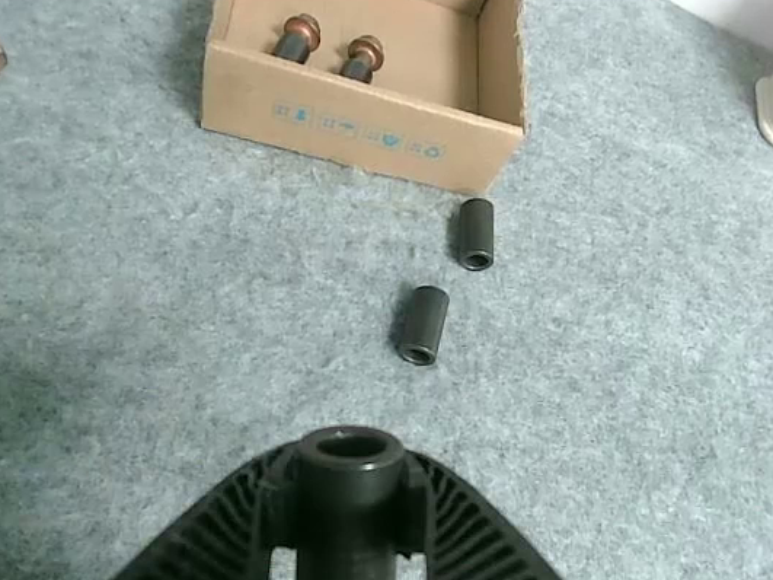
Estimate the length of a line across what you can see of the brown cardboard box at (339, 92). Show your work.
Real span ≈ 15.8 cm
Endpoints: (201, 92), (524, 92)
Span in pixels = 524 - 201 = 323 px
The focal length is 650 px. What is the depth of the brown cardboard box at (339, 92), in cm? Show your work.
Distance = focal length · real span / span in pixels = 650 · 15.8 / 323 = 31.8 cm
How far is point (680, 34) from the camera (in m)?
0.481
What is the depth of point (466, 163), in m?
0.332
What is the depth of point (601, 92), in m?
0.427
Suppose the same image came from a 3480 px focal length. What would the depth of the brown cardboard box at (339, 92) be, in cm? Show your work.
Distance = focal length · real span / span in pixels = 3480 · 15.8 / 323 = 170.2 cm
